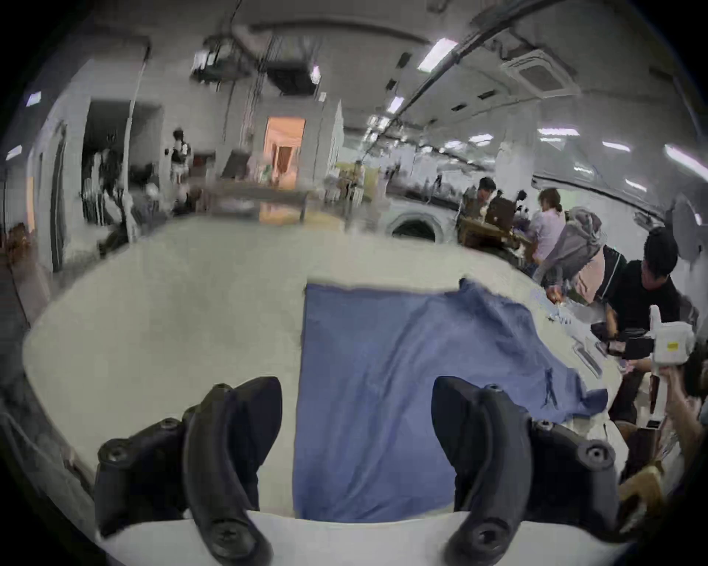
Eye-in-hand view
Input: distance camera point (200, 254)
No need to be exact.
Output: 537 mm
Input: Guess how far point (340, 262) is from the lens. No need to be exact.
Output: 665 mm
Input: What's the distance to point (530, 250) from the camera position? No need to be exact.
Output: 1293 mm
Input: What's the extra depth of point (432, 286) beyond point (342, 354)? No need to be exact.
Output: 295 mm
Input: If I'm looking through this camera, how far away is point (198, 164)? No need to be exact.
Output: 3309 mm
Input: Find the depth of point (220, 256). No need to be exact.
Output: 554 mm
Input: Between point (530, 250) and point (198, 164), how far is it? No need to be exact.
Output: 5775 mm
